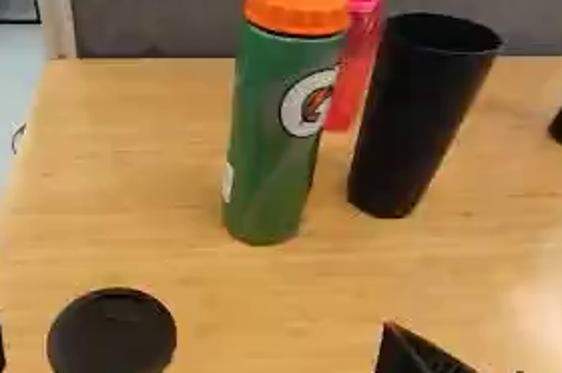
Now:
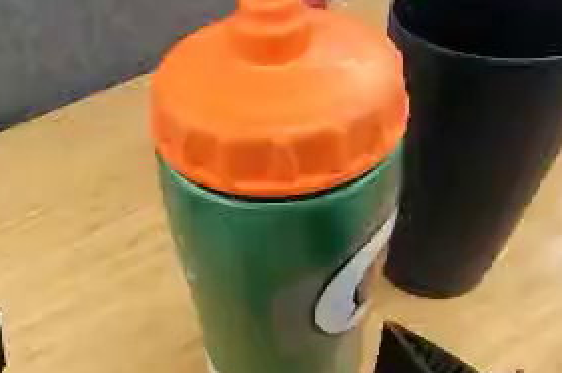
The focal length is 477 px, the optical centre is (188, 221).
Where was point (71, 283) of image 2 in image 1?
[159, 142]
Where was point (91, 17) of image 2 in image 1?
[234, 5]
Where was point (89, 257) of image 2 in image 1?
[175, 134]
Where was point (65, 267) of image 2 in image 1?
[159, 134]
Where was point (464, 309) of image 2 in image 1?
[386, 226]
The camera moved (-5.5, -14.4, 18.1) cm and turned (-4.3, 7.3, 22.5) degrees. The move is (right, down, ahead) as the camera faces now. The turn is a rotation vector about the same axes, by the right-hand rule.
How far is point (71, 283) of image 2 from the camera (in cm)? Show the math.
Same point in image 1: (159, 142)
Lens distortion: small
Without the rotation = (159, 142) rotated by (4.3, -7.3, -22.5) degrees = (62, 133)
Parallax in y = 133 - 283 = -150 px
Pixels from centre = 133 - 221 = -88 px
Depth = (focal length × move down - pixels from centre × move ahead) / parallax = (477 × (-14.4) - (-88) × 18.1) / (-150) = (-6868.8 - (-1592.8)) / (-150) = -5276 / (-150) = 35.2 cm
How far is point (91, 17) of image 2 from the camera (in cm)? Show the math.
Same point in image 1: (234, 5)
Lens distortion: small
Without the rotation = (234, 5) rotated by (4.3, -7.3, -22.5) degrees = (78, -30)
Parallax in y = -30 - 17 = -47 px
Pixels from centre = -30 - 221 = -251 px
Depth = (focal length × move down - pixels from centre × move ahead) / parallax = (477 × (-14.4) - (-251) × 18.1) / (-47) = (-6868.8 - (-4543.1)) / (-47) = -2325.7 / (-47) = 49.5 cm
